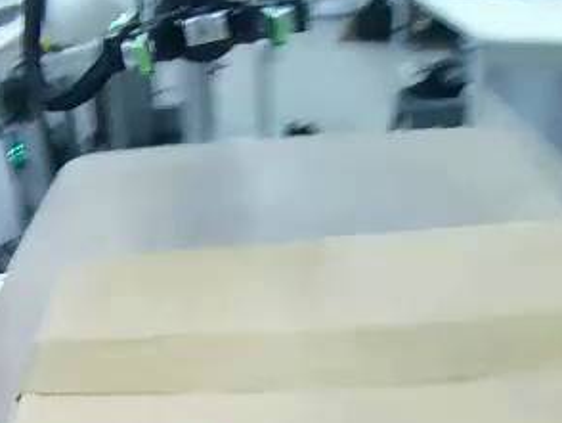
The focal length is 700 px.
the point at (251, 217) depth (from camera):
30.2 in
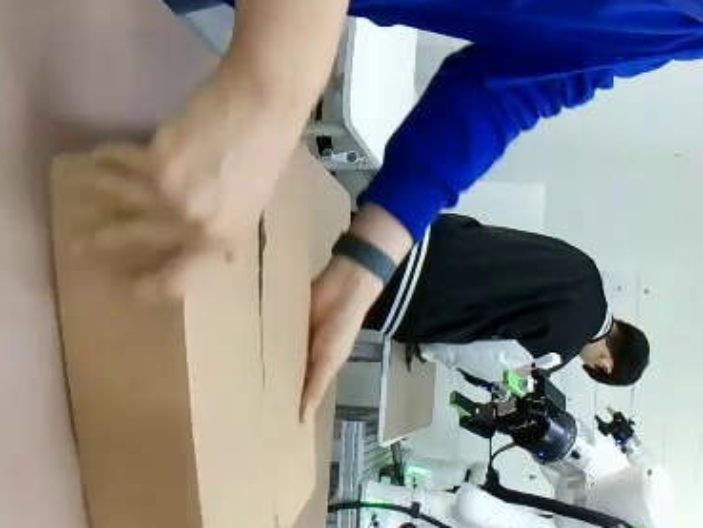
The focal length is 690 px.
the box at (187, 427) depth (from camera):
17.2 in
